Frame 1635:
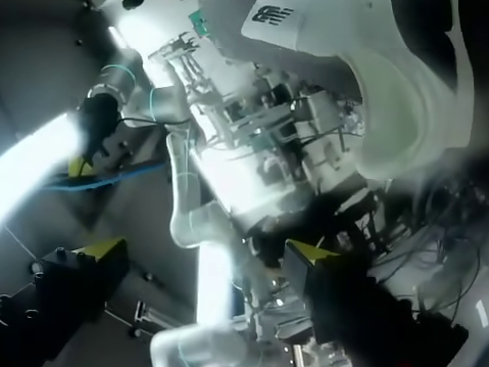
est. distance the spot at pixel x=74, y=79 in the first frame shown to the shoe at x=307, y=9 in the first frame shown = 3.82 meters
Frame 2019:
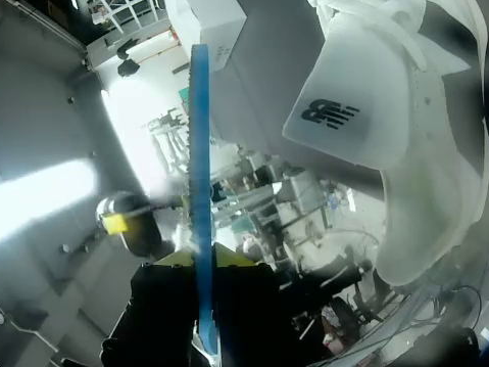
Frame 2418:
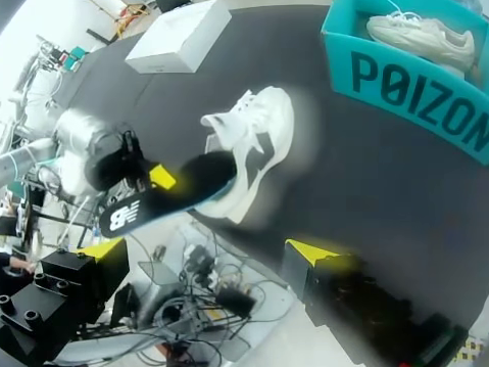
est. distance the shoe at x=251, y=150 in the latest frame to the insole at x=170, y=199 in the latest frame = 0.16 meters
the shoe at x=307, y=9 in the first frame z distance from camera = 0.08 meters
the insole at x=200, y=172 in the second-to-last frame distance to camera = 0.08 meters
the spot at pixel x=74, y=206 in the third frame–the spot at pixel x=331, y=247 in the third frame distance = 2.18 meters
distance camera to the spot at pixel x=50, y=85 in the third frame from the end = 1.79 meters
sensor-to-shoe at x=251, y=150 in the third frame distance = 0.36 meters
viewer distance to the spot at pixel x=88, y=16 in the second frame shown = 2.71 meters
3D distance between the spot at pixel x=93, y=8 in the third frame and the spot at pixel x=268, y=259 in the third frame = 5.27 meters
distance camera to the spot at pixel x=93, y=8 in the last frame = 2.50 meters
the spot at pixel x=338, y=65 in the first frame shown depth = 0.30 meters
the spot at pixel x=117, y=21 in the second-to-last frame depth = 2.87 meters
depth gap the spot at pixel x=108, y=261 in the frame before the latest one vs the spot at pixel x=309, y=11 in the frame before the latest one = 2.55 meters
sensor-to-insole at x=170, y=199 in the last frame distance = 0.30 meters
